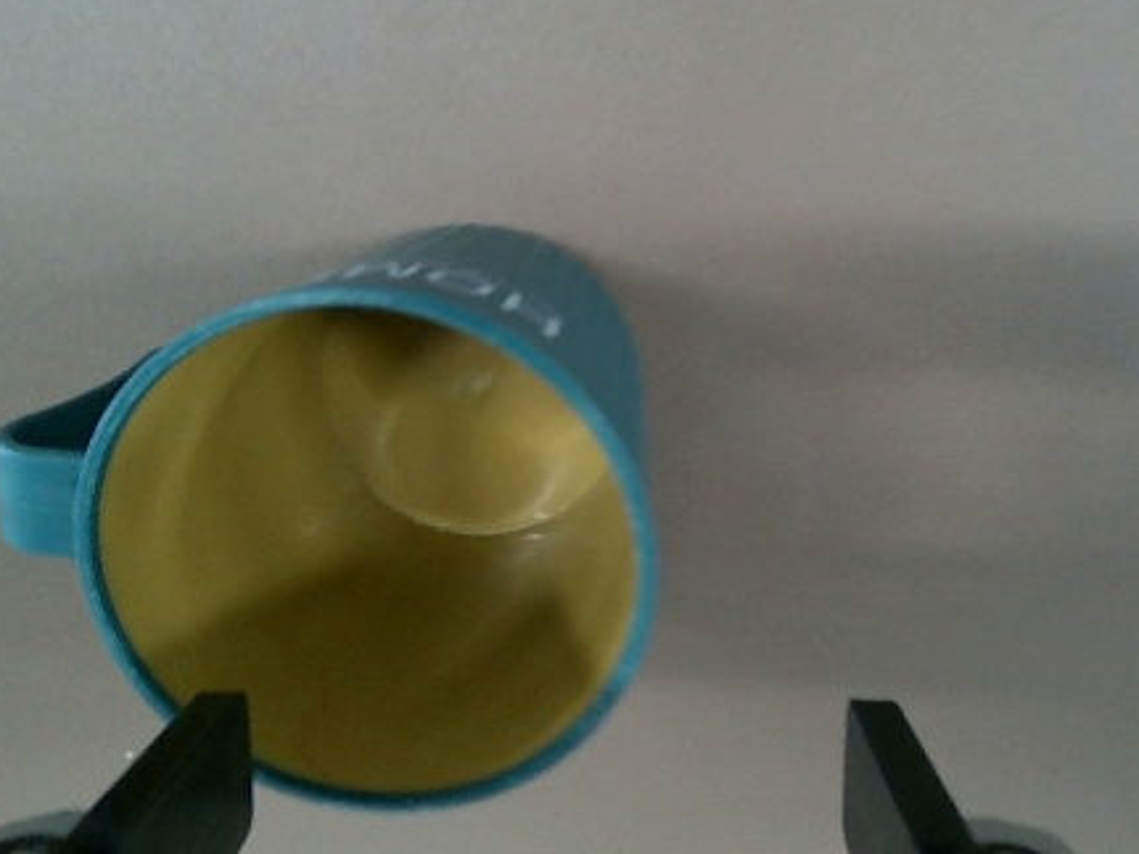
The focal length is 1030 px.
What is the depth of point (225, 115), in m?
0.228
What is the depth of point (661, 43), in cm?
22.2
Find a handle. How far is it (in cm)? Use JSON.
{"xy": [40, 450], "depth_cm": 16.6}
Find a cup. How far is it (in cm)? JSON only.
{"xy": [358, 506], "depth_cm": 24.0}
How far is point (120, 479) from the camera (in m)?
0.156
